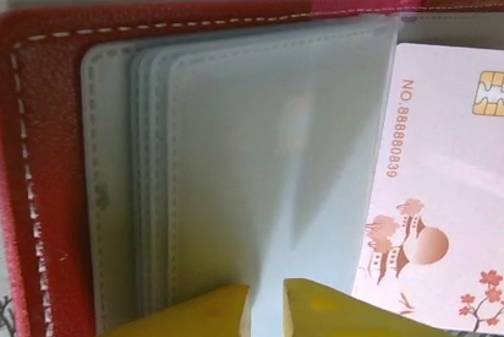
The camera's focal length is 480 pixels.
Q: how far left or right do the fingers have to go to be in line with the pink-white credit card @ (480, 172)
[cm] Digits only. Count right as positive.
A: 5.4
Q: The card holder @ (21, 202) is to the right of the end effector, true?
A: no
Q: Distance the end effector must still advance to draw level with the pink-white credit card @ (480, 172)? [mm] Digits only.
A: 34
